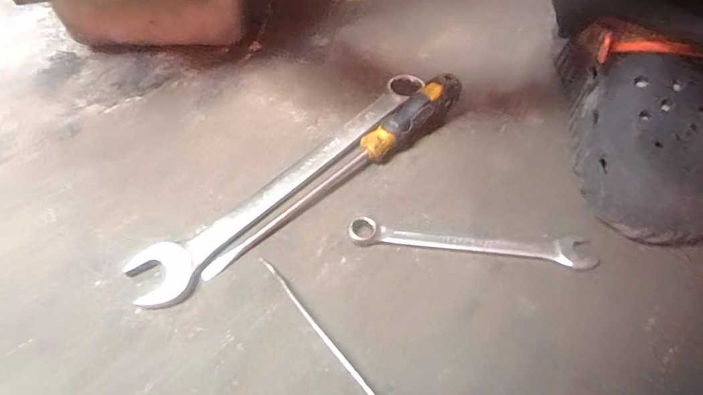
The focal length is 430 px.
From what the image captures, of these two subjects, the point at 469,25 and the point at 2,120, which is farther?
the point at 469,25

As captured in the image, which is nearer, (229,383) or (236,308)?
(229,383)

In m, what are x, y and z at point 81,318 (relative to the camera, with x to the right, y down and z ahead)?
(-0.173, 0.077, 0.277)

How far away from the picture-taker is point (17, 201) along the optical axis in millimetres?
338

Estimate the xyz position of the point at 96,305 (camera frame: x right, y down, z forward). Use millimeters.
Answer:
(-166, 71, 283)

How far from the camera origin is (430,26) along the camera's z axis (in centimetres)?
47.7

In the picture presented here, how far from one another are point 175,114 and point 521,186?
1.004 ft

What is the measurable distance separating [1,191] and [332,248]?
27.1cm

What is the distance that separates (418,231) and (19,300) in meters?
0.272

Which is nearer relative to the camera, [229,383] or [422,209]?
[229,383]

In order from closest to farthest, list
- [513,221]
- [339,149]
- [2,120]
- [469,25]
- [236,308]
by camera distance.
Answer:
1. [236,308]
2. [513,221]
3. [339,149]
4. [2,120]
5. [469,25]

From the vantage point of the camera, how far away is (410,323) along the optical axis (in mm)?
271

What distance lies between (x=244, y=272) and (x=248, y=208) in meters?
0.051

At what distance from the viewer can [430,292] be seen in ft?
0.931

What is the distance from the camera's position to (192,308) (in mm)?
280

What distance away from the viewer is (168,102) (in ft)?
1.328

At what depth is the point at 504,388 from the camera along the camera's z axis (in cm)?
24.6

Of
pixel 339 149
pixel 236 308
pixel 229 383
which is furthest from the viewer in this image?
pixel 339 149

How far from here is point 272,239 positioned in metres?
0.310

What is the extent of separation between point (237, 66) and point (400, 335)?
31.1 cm

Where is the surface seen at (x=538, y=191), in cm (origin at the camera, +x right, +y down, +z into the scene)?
(14.4, -0.4, 33.3)

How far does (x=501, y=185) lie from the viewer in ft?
1.109

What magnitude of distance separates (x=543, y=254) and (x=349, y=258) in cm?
13.0
